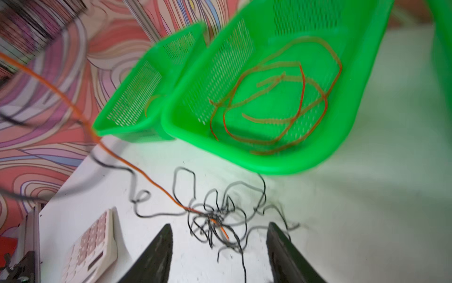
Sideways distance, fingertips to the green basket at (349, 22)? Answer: 245 mm to the right or so.
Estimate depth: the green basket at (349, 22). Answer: 299 mm or so.
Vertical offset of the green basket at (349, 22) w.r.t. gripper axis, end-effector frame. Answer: Roughly 141 mm up.
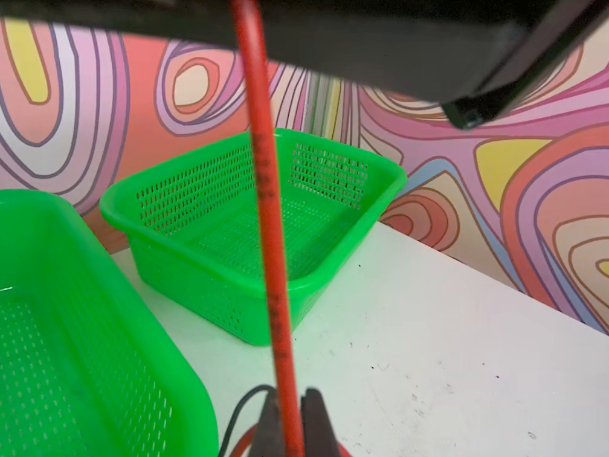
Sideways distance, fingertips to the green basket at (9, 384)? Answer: 228 mm to the left or so.
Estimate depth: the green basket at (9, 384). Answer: 331 mm or so.
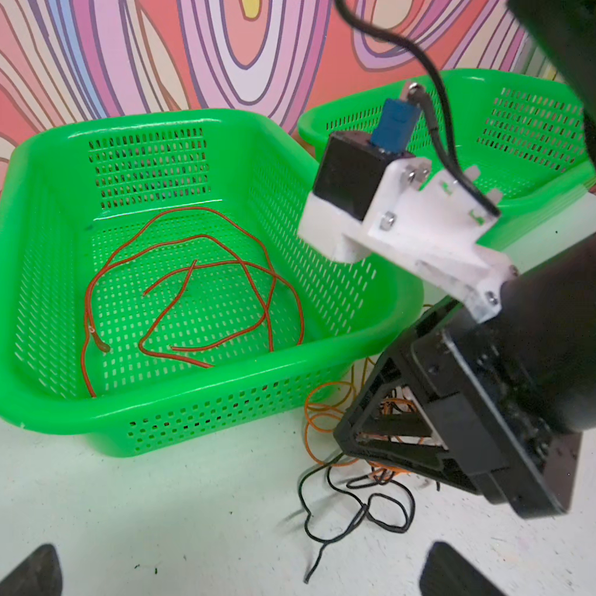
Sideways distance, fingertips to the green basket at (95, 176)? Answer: 162 mm to the left or so.
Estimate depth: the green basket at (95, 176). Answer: 440 mm or so.
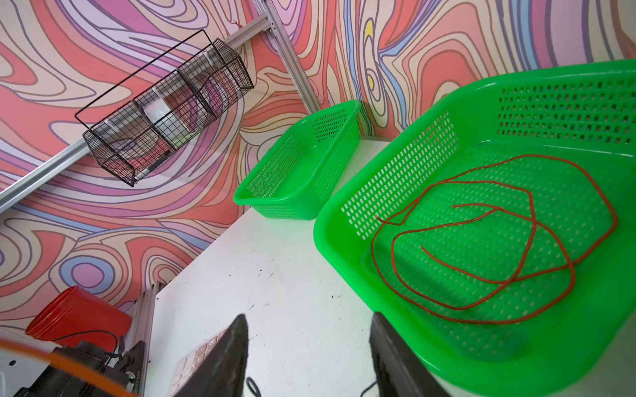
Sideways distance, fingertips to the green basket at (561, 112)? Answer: 339 mm to the right or so.
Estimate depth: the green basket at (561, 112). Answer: 298 mm or so.
